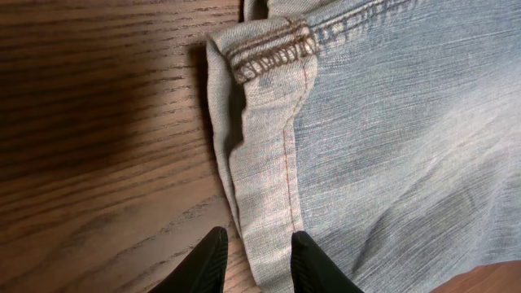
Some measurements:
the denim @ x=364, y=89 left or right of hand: right
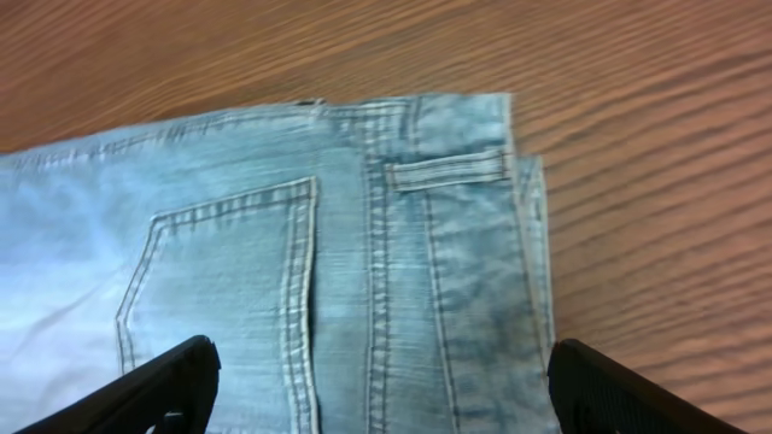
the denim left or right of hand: left
